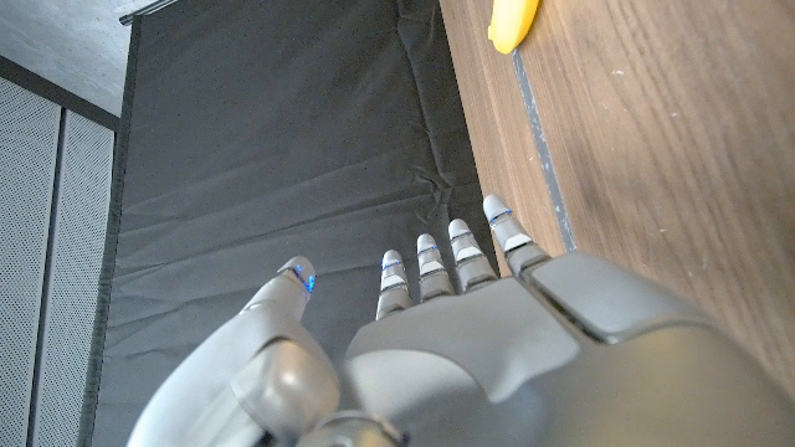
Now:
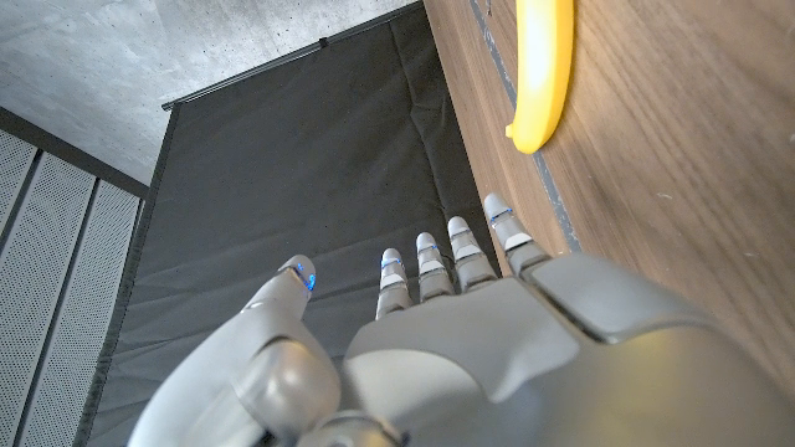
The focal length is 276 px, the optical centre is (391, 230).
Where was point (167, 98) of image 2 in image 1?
[124, 11]
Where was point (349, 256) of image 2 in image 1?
[335, 181]
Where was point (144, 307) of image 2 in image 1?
[136, 234]
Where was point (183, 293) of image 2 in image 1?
[172, 221]
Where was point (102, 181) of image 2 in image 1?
[69, 112]
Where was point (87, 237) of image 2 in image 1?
[65, 173]
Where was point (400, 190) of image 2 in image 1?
[385, 113]
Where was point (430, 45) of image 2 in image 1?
out of view
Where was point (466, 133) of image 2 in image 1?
[454, 48]
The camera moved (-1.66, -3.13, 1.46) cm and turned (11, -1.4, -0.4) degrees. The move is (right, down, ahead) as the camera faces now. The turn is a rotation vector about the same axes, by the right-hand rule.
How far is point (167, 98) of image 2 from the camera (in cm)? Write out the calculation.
In image 1: (124, 11)
Lens distortion: small, but non-square pixels can throw off triangulation
Depth ≈ 109.1 cm
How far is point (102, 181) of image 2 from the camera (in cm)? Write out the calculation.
In image 1: (69, 112)
Lens distortion: small, but non-square pixels can throw off triangulation
Depth ≈ 130.6 cm
